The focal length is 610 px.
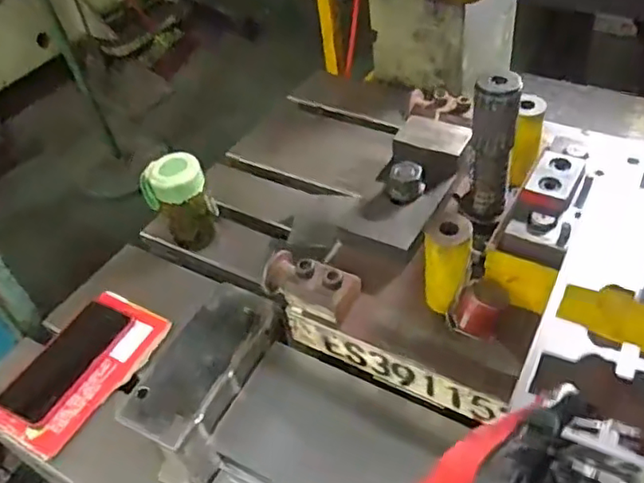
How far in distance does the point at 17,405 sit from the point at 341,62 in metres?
0.925

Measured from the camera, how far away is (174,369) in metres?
0.569

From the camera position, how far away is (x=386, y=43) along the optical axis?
104.9 centimetres

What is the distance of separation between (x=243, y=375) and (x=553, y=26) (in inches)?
73.74

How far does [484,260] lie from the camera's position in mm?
543

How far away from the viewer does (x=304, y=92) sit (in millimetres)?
1180

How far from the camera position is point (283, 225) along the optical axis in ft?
2.861

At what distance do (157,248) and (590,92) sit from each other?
1.020 metres

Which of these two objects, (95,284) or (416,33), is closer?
(95,284)

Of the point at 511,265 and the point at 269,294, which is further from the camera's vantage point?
the point at 269,294

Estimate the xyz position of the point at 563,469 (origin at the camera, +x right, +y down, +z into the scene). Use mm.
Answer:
(149, 140, 367)

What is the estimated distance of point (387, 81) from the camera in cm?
113.5

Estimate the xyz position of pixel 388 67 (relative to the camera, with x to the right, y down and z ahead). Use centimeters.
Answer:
(12.0, -31.4, 108.6)

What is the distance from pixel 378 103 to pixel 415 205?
58.6cm

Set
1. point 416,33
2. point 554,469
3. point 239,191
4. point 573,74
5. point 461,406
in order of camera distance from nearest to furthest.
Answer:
point 554,469 < point 461,406 < point 239,191 < point 416,33 < point 573,74

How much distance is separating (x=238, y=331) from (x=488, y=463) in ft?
1.002

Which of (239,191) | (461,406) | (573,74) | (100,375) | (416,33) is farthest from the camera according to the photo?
(573,74)

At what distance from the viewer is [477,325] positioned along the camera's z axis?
521 mm

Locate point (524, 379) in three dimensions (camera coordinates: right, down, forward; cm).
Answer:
(13.7, 9.4, 40.4)

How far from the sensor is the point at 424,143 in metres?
0.688

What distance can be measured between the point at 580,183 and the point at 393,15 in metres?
0.582

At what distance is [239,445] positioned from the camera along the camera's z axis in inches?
23.16

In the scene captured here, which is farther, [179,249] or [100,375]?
[179,249]
